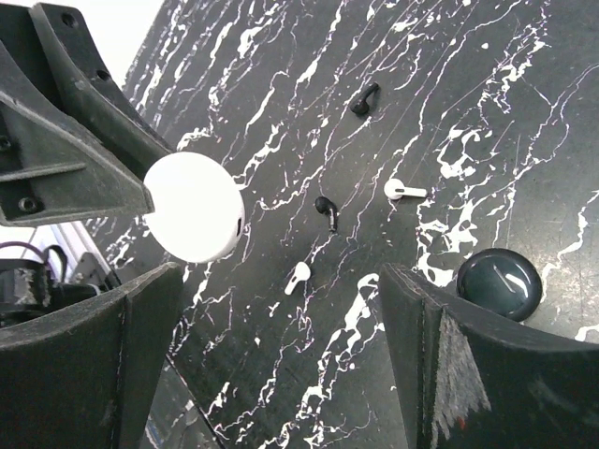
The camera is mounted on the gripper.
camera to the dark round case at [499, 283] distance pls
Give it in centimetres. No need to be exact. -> 23 cm
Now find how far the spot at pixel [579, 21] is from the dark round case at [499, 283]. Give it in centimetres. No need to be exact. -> 19 cm
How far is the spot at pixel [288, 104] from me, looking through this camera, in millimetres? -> 391 mm
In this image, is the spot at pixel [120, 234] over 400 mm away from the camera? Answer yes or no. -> yes
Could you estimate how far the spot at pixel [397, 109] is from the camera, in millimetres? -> 318 mm
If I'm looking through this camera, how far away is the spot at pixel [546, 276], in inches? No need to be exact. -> 9 in
